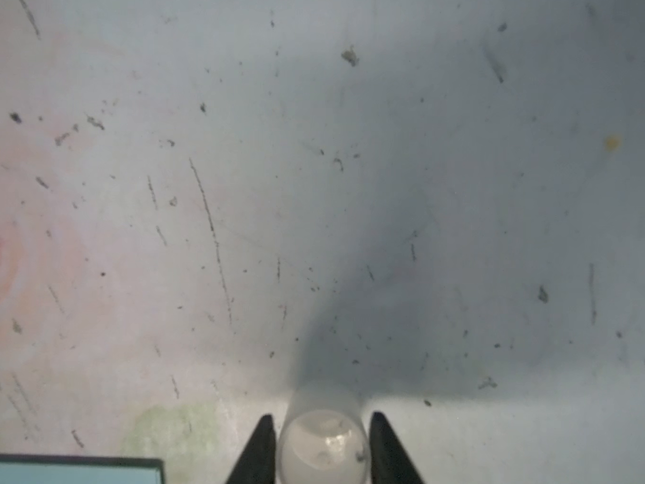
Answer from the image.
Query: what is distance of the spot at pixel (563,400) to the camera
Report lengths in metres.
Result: 0.106 m.
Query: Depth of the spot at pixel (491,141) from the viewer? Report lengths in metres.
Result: Approximately 0.098 m.
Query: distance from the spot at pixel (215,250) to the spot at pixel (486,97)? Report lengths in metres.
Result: Roughly 0.094 m in a straight line.
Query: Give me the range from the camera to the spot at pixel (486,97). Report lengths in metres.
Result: Close to 0.097 m.
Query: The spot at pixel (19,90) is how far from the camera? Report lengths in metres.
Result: I'd estimate 0.101 m.
